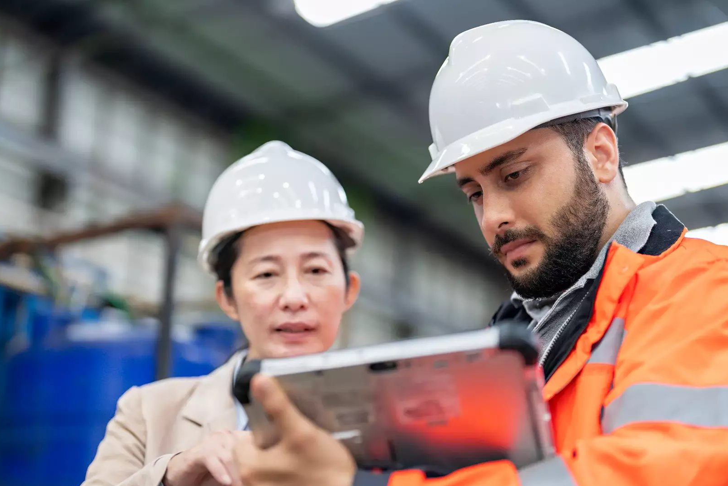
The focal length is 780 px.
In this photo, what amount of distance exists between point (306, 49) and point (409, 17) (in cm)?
127

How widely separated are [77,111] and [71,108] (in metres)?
0.08

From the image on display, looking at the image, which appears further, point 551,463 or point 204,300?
point 204,300

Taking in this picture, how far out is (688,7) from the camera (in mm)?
7457

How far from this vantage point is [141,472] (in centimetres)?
157

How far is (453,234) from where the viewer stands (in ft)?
44.5

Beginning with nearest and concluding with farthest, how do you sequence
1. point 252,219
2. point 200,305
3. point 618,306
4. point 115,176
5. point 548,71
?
point 618,306
point 548,71
point 252,219
point 200,305
point 115,176

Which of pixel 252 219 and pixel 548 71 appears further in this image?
pixel 252 219

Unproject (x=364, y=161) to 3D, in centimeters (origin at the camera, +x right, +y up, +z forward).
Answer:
(1, 112, 1085)

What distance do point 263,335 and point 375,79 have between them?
286 inches

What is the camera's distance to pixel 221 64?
884cm

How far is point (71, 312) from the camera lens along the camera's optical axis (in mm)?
4752

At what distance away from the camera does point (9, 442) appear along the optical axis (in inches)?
165

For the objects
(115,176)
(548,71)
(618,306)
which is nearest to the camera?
(618,306)

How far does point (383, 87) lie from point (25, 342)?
5.64 m

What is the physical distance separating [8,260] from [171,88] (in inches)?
198

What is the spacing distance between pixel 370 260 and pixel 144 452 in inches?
396

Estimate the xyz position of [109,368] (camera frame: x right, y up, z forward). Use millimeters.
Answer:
(-1308, -645, 4014)

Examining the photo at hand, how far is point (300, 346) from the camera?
2112 millimetres

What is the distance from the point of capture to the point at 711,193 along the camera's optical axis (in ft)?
34.9

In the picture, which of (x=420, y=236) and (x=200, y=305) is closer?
(x=200, y=305)

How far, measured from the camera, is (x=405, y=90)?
917 centimetres

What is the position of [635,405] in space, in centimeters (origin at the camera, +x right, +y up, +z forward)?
(39, -23, 112)
